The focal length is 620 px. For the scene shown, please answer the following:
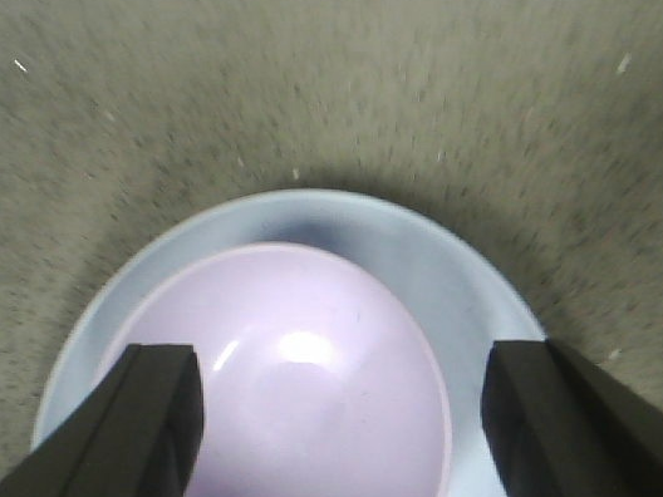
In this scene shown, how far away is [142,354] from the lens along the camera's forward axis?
0.106 m

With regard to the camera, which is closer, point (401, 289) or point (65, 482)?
point (65, 482)

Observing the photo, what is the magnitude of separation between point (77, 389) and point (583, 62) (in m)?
0.277

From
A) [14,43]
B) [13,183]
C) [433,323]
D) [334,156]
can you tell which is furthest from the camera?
[14,43]

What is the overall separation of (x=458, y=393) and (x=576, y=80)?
15.8 cm

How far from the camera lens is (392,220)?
10.34 inches

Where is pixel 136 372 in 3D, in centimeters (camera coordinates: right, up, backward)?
(-3.1, -2.0, -10.2)

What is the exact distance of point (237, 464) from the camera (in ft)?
0.869

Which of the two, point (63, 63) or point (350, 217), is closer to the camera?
point (350, 217)

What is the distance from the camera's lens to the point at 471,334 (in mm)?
255

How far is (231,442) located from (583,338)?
6.08 inches

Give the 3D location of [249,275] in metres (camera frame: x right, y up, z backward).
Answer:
(-0.032, -0.011, -0.244)

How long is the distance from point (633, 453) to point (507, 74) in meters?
0.253

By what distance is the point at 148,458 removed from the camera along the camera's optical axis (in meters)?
0.083

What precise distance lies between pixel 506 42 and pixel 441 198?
0.089 metres

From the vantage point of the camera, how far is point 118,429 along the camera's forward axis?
0.290ft

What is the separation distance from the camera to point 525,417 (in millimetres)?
92

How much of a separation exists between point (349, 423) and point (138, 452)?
0.189 m

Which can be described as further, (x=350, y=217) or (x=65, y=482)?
(x=350, y=217)

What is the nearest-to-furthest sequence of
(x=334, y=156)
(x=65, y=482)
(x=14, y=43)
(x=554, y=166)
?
(x=65, y=482)
(x=554, y=166)
(x=334, y=156)
(x=14, y=43)

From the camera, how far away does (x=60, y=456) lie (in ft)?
0.270

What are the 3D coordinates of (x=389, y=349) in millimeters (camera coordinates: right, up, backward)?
(23, -40, -247)

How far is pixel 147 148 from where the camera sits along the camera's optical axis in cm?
32.5
